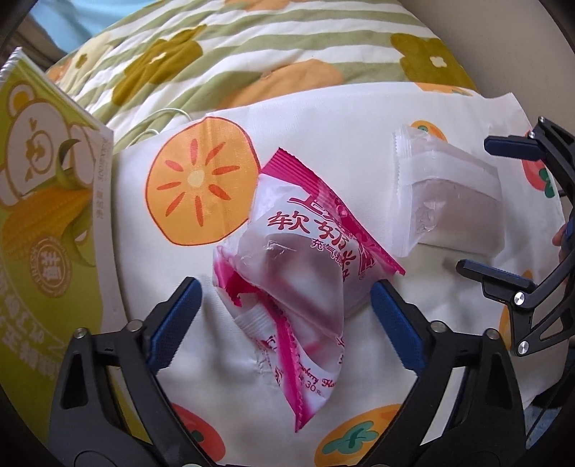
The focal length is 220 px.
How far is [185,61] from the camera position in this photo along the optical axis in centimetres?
34.7

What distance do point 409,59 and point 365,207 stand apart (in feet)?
1.697

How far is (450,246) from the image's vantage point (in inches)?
4.44

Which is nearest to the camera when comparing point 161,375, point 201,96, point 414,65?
point 161,375

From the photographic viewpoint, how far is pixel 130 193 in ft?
0.412

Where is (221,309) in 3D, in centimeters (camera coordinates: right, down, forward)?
(-3.5, 4.8, 10.9)

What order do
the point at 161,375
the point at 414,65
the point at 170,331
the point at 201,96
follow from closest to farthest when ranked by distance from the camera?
the point at 170,331, the point at 161,375, the point at 201,96, the point at 414,65

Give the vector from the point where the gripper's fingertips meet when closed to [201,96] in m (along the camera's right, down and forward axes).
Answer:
(-0.145, -0.247, 0.186)

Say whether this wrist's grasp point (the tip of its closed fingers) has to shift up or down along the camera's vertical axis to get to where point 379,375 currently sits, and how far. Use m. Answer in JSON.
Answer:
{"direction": "down", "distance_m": 0.060}

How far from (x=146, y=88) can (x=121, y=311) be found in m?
0.449

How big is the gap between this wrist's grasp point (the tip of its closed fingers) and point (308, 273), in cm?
6.0

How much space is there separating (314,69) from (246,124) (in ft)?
1.068

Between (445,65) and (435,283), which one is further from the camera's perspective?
(445,65)

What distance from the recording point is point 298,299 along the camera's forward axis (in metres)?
0.072

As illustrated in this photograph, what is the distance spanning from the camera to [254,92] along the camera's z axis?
0.336 meters

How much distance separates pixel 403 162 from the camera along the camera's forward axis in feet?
0.411

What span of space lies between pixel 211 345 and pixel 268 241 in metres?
0.079

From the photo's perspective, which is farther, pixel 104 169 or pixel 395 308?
pixel 104 169

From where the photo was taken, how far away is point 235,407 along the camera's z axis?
0.314 ft

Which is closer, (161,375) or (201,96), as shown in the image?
(161,375)

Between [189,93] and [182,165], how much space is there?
0.292 m

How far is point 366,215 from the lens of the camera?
120 millimetres

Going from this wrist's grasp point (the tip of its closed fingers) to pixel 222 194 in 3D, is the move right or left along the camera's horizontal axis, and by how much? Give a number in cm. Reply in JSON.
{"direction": "left", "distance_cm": 3.6}

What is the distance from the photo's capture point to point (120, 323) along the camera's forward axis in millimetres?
100

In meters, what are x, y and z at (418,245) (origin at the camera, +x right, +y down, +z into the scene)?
(0.081, 0.016, 0.119)

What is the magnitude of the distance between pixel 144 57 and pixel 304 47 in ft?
1.341

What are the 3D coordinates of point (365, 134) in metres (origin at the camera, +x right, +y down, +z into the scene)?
(0.051, -0.055, 0.130)
